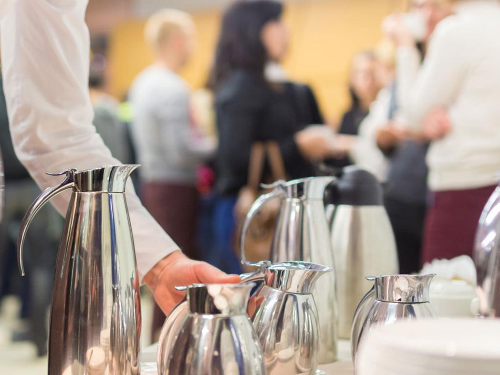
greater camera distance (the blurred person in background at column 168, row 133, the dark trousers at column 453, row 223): The blurred person in background
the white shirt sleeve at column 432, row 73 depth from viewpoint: 2.8 m
